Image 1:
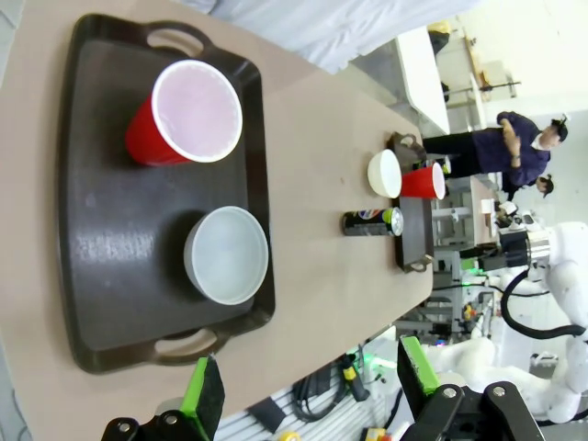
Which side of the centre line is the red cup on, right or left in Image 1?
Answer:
Right
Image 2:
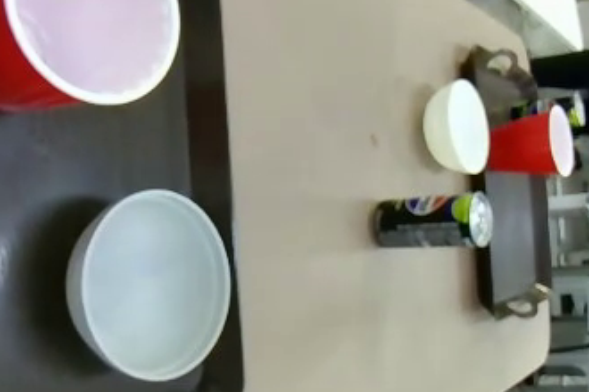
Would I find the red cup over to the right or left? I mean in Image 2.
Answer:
Right
